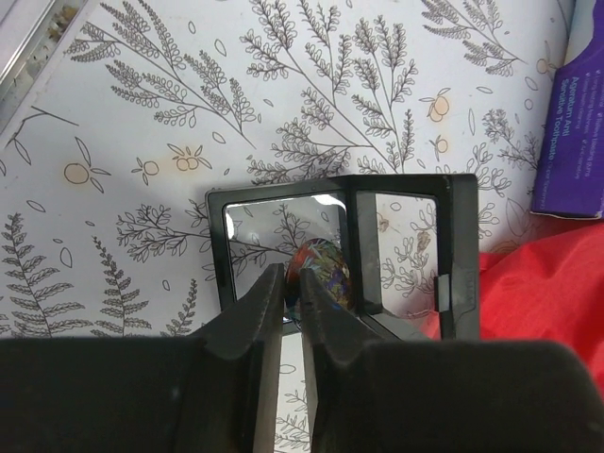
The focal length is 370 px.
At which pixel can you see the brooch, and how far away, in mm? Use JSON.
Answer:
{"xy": [326, 269], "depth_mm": 149}

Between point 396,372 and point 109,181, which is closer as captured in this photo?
point 396,372

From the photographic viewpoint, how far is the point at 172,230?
156 mm

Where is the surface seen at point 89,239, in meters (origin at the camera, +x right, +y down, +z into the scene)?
(-0.082, 0.004, 0.147)

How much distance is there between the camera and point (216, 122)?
15.6cm

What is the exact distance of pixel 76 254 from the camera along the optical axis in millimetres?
146

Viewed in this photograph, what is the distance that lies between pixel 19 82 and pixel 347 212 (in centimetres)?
14.4

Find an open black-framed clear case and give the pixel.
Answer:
(406, 187)

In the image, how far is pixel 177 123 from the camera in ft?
0.497

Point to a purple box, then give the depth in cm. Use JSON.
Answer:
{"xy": [577, 123], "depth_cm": 19.5}

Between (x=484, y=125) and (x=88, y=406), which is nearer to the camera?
(x=88, y=406)

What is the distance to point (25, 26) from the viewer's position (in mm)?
141

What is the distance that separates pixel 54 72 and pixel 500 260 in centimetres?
22.9

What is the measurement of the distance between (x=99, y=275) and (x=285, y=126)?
3.95 inches

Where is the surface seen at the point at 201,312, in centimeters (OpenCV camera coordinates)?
(-4.2, 3.7, 16.5)

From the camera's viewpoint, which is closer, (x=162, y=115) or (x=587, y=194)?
(x=162, y=115)

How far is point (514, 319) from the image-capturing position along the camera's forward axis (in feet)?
0.731

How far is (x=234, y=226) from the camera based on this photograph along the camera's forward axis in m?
0.164

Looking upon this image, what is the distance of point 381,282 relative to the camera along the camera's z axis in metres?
0.193
